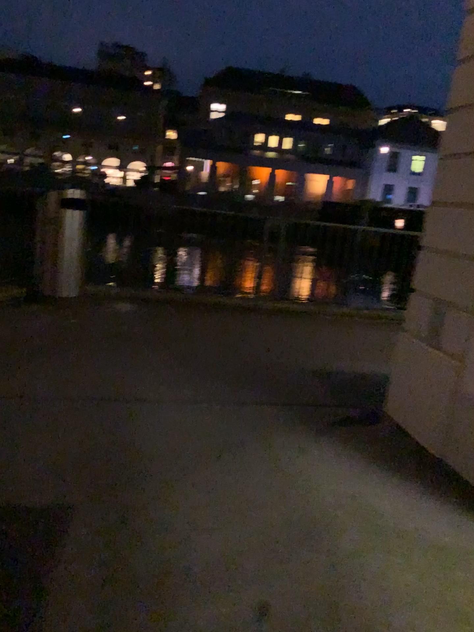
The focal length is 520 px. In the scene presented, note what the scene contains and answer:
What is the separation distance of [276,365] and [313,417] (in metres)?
0.97

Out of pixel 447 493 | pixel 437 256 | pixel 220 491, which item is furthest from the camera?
pixel 437 256

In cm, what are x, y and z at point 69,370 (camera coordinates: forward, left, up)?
(366, 117, -43)

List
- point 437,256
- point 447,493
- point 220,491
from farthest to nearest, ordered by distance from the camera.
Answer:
point 437,256, point 447,493, point 220,491

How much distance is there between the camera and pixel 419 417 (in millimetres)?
3117

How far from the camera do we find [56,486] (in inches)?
92.0

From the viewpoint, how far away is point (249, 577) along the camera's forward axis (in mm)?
1868

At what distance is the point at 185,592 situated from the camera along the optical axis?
5.80 feet

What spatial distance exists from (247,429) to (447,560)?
1.29m

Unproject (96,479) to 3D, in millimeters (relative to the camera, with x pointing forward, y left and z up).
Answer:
(2412, 645, -784)

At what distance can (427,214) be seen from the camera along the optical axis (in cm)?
306

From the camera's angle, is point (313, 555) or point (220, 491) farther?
point (220, 491)

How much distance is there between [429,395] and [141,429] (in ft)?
5.46

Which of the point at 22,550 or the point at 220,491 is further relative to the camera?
the point at 220,491

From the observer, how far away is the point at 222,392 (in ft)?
11.7

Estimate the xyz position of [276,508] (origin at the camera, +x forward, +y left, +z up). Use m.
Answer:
(2.29, -0.18, -0.87)

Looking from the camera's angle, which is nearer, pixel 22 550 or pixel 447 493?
pixel 22 550

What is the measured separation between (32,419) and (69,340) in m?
1.45

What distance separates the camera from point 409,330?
322 centimetres

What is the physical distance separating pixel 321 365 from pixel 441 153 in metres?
1.98

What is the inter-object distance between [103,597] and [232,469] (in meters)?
0.98

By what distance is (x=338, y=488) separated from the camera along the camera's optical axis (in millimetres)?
2494

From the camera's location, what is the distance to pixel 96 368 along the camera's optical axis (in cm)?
375
